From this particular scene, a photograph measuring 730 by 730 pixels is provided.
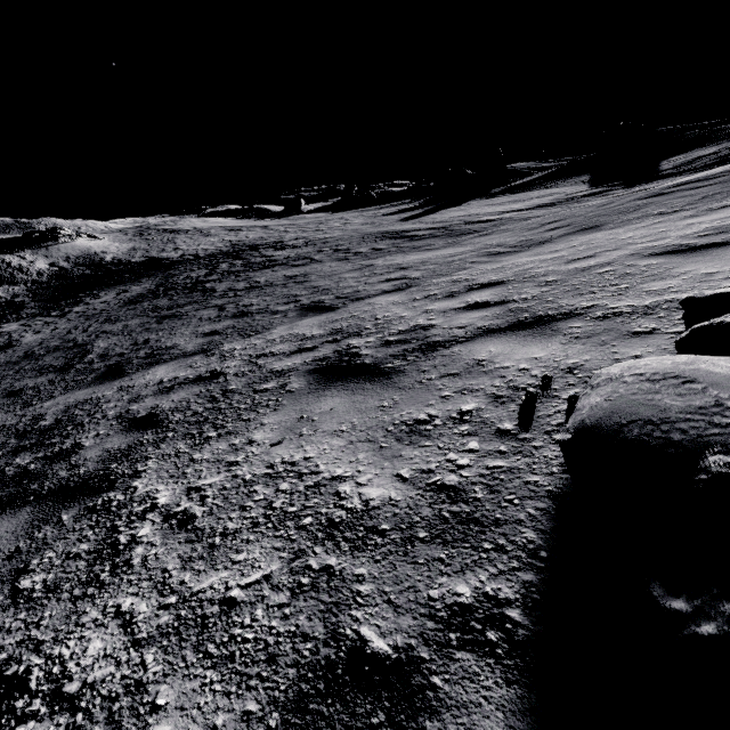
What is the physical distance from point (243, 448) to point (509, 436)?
1.94m

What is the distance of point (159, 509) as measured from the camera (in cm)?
237

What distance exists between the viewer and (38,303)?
23062 mm

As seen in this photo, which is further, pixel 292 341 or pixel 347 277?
pixel 347 277

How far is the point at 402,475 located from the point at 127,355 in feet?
27.6

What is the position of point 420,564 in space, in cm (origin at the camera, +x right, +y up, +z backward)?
(21, -75, -137)

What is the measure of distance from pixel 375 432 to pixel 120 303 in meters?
17.4

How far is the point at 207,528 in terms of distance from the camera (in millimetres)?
2004

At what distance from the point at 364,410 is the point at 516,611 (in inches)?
70.0

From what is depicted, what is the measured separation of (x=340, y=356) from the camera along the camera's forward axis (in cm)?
421

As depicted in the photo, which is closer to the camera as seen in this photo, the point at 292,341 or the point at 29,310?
the point at 292,341

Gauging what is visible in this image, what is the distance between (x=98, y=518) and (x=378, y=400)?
2113 millimetres

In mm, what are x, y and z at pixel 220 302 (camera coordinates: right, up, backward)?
(-4398, 1895, -11125)

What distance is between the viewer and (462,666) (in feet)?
3.34

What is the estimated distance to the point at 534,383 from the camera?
232cm

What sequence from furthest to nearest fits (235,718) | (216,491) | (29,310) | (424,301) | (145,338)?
(29,310), (145,338), (424,301), (216,491), (235,718)

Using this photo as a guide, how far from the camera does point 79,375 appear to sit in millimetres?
7684

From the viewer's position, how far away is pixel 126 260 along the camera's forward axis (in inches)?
1233

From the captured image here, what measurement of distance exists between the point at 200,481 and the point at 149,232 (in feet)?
169

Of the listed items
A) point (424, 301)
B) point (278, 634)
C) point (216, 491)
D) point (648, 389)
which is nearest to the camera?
point (278, 634)

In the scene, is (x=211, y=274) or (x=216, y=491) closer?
(x=216, y=491)

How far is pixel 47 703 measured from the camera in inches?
52.1

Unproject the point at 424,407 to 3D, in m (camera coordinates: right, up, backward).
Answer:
(0.41, -0.29, -2.50)
